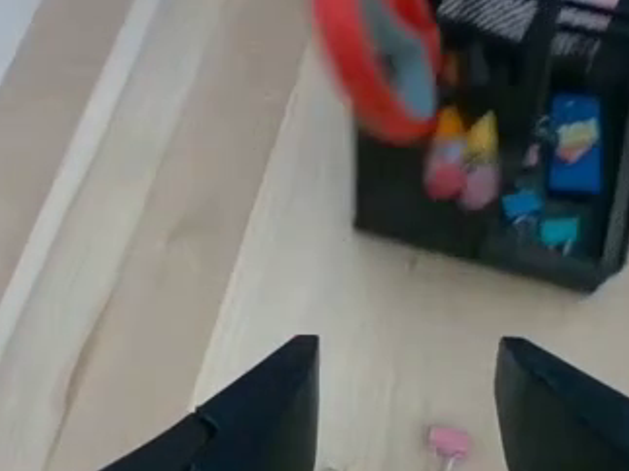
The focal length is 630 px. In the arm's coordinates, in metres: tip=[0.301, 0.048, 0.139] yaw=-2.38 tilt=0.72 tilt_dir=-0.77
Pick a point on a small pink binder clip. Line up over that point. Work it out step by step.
Small pink binder clip: at (448, 440)
Spot straight below the gripper: (386, 440)
Offset right in the image ≈ 0.024 m
Offset up in the image ≈ -0.001 m
Image right, in the arm's axes = (cos(yaw), sin(yaw)) = (cos(-2.38), sin(-2.38)) = (-0.724, -0.690)
Image up, in the arm's axes = (-sin(yaw), cos(yaw)) = (0.690, -0.724)
Move = offset right × image right + offset up × image up = 0.024 × (-0.724, -0.690) + (-0.001) × (0.690, -0.724) = (-0.018, -0.016) m
Goal = tip + move = (0.301, 0.048) + (-0.018, -0.016) = (0.283, 0.032) m
Distance to move = √((-0.018)² + (-0.016)²) = 0.024 m
Lined up before moving (within 0.02 m)? 0.024 ≥ 0.02, so no
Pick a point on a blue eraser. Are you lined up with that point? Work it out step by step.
Blue eraser: at (522, 203)
Spot straight below the gripper: (386, 440)
Offset right in the image ≈ 0.060 m
Offset up in the image ≈ 0.098 m
Image right, in the arm's axes = (cos(yaw), sin(yaw)) = (cos(-2.38), sin(-2.38)) = (-0.724, -0.690)
Image up, in the arm's axes = (-sin(yaw), cos(yaw)) = (0.690, -0.724)
Move = offset right × image right + offset up × image up = 0.060 × (-0.724, -0.690) + 0.098 × (0.690, -0.724) = (0.024, -0.112) m
Goal = tip + move = (0.301, 0.048) + (0.024, -0.112) = (0.325, -0.064) m
Distance to move = √(0.024² + (-0.112)²) = 0.115 m
Lined up (within 0.02 m)? 0.115 ≥ 0.02, so no
